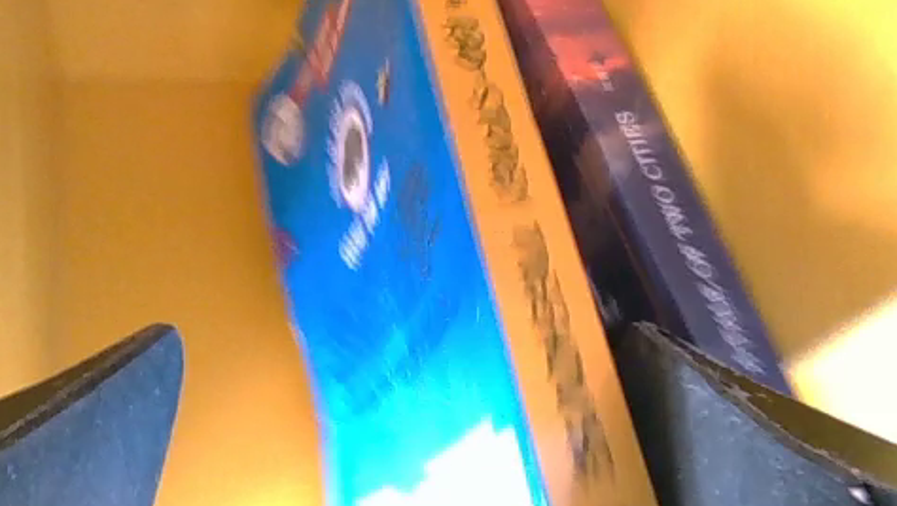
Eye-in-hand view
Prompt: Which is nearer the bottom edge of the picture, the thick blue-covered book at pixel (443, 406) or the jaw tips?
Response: the thick blue-covered book at pixel (443, 406)

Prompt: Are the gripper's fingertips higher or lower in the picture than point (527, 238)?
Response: lower

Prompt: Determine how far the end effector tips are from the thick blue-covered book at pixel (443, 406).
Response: 2.3 centimetres

